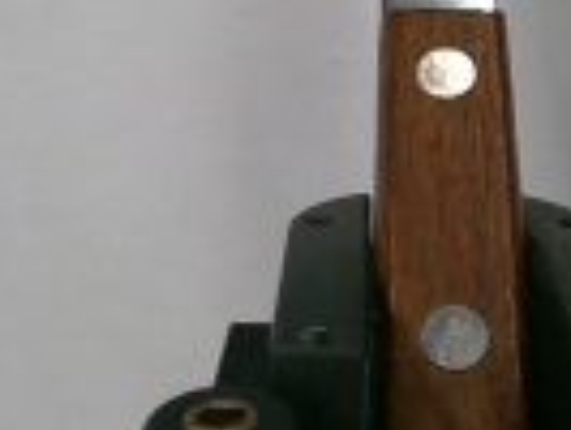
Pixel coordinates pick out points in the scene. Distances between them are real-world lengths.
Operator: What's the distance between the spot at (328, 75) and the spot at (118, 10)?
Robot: My estimate is 1.8 in.
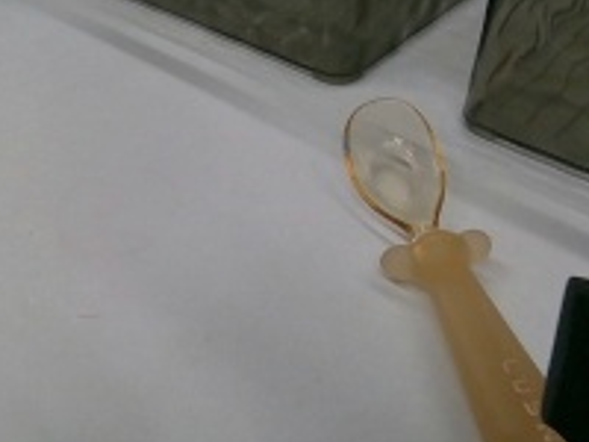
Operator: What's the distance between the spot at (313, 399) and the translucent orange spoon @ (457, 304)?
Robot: My estimate is 1.6 in.
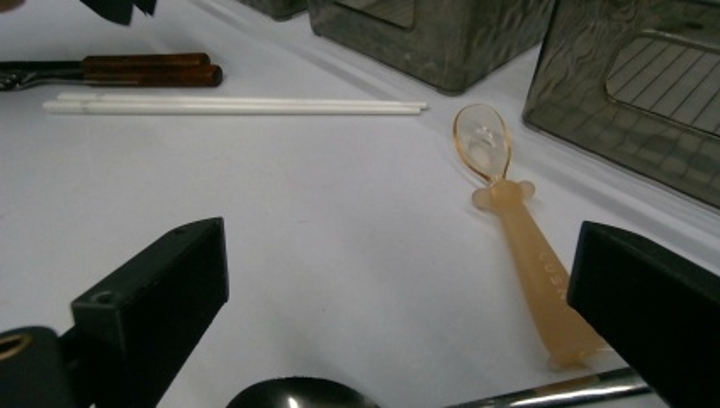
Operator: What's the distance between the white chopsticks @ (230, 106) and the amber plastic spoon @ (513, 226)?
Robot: My estimate is 7.1 in.
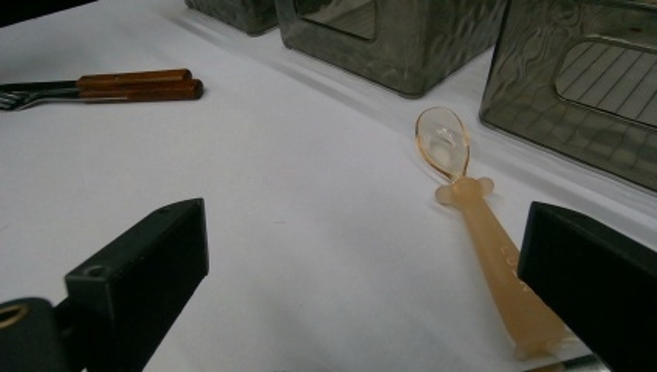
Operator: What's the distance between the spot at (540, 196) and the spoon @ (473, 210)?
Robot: My estimate is 1.6 in.
